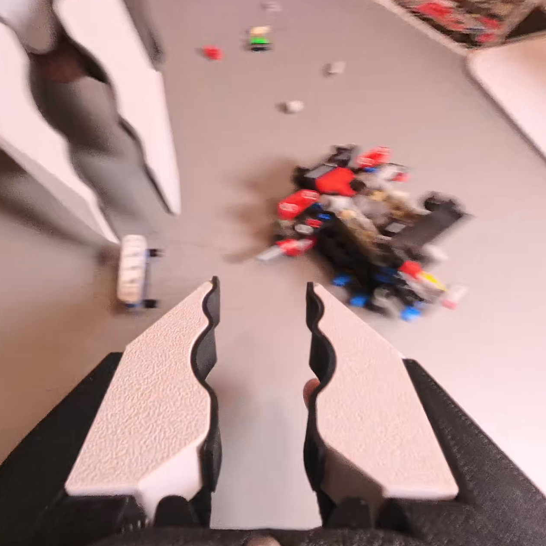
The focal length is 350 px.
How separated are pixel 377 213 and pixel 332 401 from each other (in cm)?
14.7

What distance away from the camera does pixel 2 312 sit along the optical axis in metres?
0.18

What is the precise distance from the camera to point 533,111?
12.46 inches

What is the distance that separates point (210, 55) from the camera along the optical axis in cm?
29.3

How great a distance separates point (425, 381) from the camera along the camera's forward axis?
0.08m

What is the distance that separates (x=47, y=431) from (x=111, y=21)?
169 millimetres

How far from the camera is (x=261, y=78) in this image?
0.960ft

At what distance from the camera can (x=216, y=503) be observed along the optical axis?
14.7 cm

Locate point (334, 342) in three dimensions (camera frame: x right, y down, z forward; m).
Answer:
(0.017, 0.021, 0.098)

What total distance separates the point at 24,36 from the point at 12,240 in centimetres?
9.8

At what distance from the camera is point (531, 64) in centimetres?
34.9

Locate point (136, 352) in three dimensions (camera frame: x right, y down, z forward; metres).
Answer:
(-0.037, 0.022, 0.091)

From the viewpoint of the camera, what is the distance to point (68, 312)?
0.18 meters

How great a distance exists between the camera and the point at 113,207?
0.713 ft

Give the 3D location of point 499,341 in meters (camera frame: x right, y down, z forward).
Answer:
(0.138, 0.044, 0.210)
